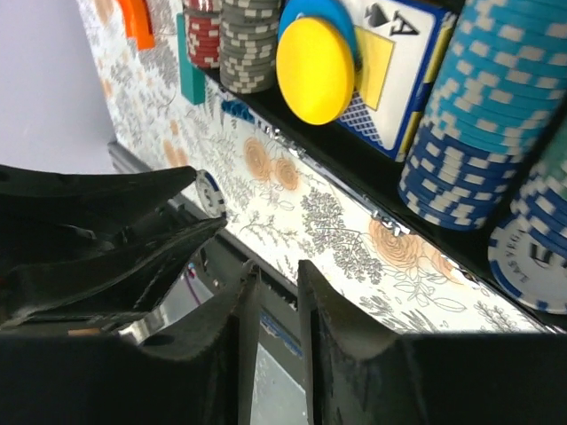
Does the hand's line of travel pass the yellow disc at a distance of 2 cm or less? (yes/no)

No

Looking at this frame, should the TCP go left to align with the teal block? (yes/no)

Yes

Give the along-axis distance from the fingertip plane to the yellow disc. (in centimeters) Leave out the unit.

9.1

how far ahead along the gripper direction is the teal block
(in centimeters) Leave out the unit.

23.6

